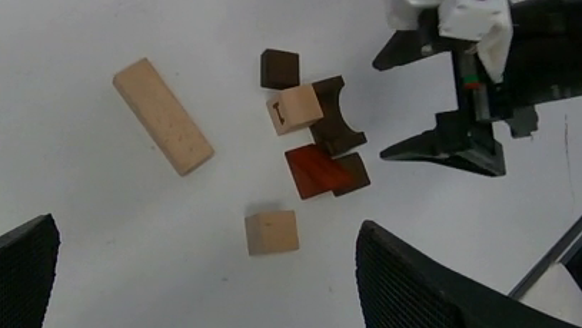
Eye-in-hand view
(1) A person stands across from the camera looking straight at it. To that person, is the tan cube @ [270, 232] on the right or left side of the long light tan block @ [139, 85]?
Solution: Left
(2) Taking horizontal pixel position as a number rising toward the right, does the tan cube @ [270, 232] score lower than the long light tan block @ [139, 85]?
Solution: No
